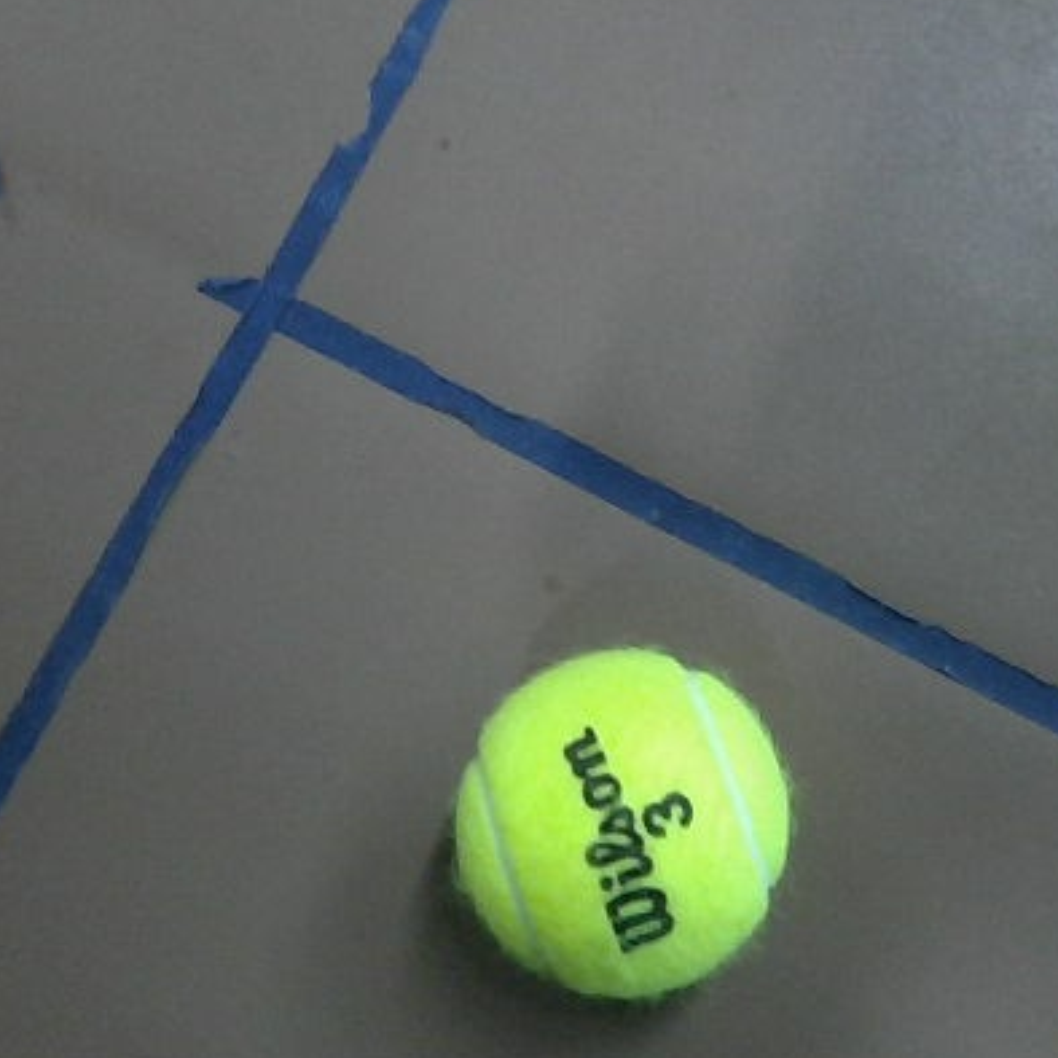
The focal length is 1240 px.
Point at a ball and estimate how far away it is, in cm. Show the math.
Position in the image: (621, 796)
Endpoints: (558, 982), (688, 666)
Apparent size = √((688 - 558)² + (982 - 666)²) = 342 px
Actual size ≈ 6.6 cm
Depth = focal length · actual size / apparent size = 1240 · 6.6 / 342 = 23.9 cm
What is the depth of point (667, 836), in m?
0.23
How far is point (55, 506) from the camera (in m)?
0.32
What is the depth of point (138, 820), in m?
0.30
